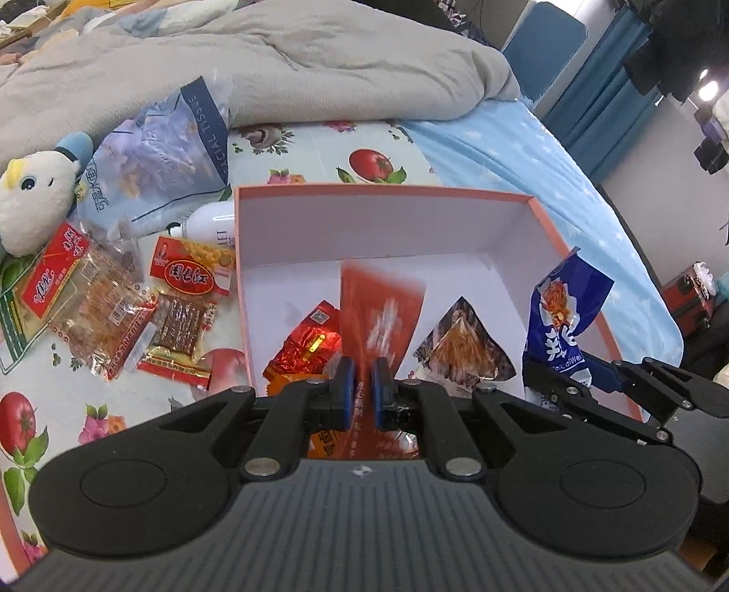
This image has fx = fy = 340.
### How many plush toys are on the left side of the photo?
There is one plush toy on the left side.

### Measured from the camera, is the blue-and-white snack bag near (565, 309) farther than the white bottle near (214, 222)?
no

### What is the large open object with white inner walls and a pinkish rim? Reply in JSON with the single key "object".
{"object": "box"}

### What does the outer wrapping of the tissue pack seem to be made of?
Thin, shiny plastic

